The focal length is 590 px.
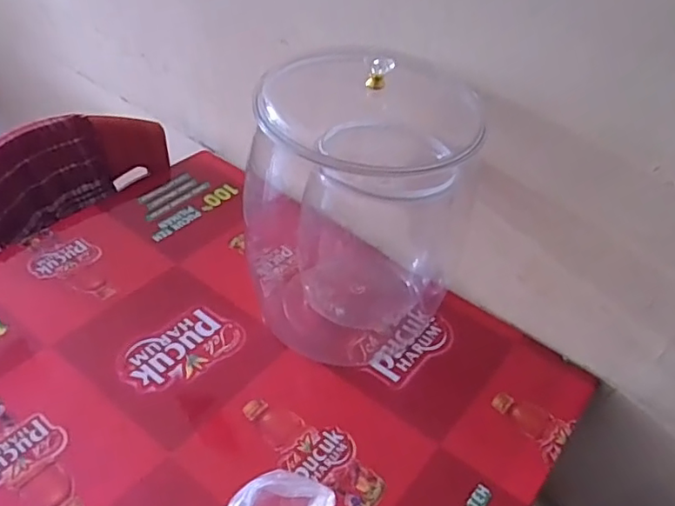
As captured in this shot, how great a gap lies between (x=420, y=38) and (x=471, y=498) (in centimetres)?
55.6

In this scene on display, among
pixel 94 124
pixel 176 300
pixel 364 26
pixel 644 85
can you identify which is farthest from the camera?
pixel 94 124

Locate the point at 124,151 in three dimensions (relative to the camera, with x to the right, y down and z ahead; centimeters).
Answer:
(-37.9, -18.1, 104.8)

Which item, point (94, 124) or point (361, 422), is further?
point (94, 124)

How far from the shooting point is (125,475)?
655 mm

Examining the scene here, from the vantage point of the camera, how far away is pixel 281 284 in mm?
876

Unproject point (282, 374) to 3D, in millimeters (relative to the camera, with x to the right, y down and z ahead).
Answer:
(-73, 160, 777)

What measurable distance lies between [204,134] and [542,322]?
2.316 ft

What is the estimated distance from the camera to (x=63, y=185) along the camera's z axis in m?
1.00

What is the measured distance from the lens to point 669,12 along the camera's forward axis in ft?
1.93

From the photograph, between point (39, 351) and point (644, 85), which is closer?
point (644, 85)

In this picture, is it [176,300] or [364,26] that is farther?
[176,300]

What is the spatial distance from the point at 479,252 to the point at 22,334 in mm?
641

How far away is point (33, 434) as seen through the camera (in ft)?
2.25

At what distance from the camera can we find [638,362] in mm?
765

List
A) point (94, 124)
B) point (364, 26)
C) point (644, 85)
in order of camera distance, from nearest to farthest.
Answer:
point (644, 85), point (364, 26), point (94, 124)

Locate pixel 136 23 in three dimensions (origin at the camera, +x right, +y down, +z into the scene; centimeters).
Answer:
(-38.4, -43.7, 112.1)

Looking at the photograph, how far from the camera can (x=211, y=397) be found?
2.431ft

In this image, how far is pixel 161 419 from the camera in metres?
0.71

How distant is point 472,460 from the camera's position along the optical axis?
708mm

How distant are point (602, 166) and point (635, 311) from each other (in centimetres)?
19.1

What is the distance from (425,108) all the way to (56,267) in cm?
58.8

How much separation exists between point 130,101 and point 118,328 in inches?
24.84
